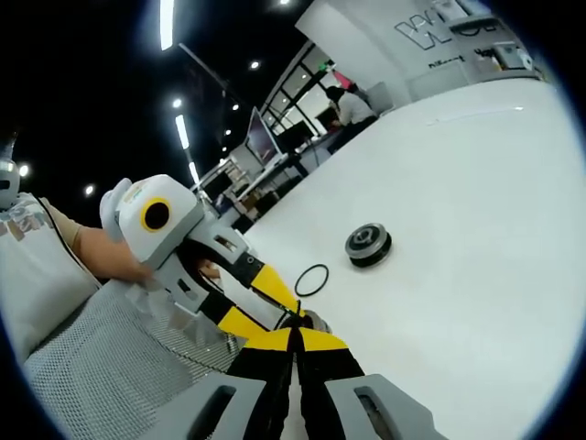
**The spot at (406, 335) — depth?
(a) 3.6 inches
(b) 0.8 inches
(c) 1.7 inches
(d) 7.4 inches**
a

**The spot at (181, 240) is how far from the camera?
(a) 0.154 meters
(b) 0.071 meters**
a

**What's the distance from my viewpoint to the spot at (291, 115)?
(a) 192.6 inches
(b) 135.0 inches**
b

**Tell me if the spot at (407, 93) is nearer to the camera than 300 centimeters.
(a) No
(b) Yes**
b

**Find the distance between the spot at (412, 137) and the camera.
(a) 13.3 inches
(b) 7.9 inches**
a

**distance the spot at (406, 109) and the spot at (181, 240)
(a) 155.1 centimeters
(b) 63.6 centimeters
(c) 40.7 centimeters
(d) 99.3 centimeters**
d

